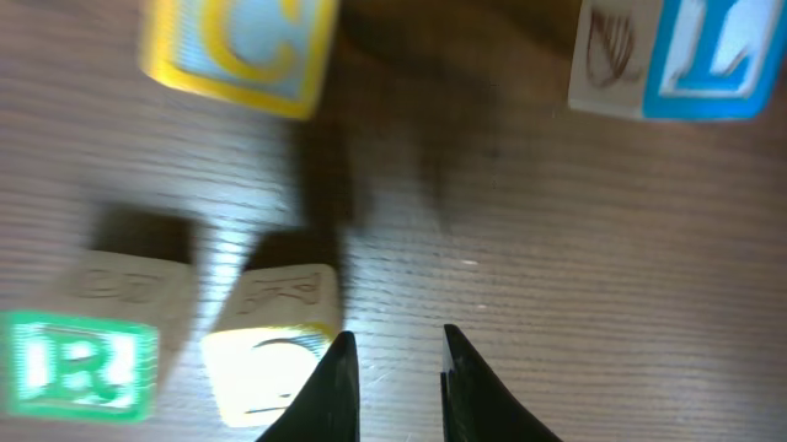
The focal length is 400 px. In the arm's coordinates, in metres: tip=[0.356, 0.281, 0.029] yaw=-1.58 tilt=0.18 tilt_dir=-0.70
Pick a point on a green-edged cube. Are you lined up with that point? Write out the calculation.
Green-edged cube: pixel (83, 360)
Spot straight below the gripper: (377, 295)
Error right in the image ≈ -0.070 m
Error up in the image ≈ 0.003 m
Image right, in the arm's axes = (cos(yaw), sin(yaw)) = (cos(-1.58), sin(-1.58)) = (-0.009, -1.000)
Image up, in the arm's axes = (-sin(yaw), cos(yaw)) = (1.000, -0.009)
Move = error right × image right + error up × image up = -0.070 × (-0.009, -1.000) + 0.003 × (1.000, -0.009) = (0.004, 0.070) m
Goal = tip + move = (0.356, 0.281) + (0.004, 0.070) = (0.360, 0.351) m
Length of the move = √(0.004² + 0.070²) = 0.070 m
Lined up (within 0.02 m)? 0.070 ≥ 0.02, so no
